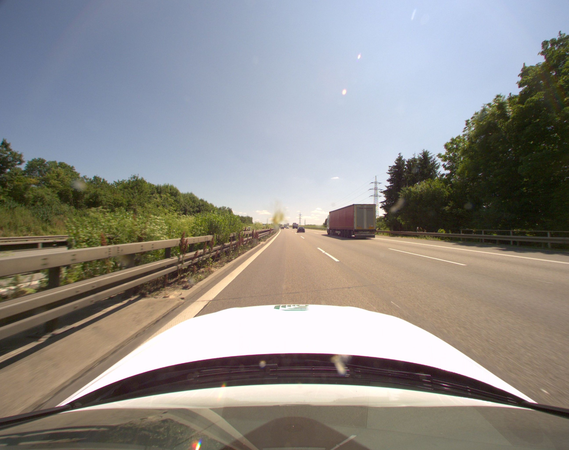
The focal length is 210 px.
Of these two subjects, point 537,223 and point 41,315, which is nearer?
point 41,315

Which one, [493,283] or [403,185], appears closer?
[493,283]

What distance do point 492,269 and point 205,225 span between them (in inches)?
402

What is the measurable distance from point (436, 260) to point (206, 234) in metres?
9.64

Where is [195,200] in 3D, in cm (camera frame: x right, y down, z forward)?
(-2936, -724, 6711)

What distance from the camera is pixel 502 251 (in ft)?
39.1

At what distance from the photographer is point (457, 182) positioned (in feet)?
80.7

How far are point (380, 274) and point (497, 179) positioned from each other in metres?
20.6

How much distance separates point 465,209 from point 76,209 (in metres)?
51.6

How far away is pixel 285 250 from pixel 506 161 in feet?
81.4

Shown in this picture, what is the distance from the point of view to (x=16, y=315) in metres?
2.12

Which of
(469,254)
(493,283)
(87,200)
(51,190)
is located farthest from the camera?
(87,200)

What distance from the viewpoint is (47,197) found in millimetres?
26735

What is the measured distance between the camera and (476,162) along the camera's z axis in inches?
876

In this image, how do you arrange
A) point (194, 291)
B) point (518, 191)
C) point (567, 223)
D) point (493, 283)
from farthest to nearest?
point (518, 191)
point (567, 223)
point (493, 283)
point (194, 291)

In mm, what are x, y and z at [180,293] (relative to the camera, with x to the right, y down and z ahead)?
(-2367, 1517, 4684)

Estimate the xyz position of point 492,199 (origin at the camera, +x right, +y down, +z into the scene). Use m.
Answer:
(18.80, -2.19, 19.60)

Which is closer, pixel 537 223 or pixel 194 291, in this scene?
pixel 194 291

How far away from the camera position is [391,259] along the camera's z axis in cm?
970

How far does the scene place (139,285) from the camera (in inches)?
153

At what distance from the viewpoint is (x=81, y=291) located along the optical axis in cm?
275

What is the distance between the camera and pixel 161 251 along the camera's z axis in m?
5.38

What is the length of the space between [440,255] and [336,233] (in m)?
23.0
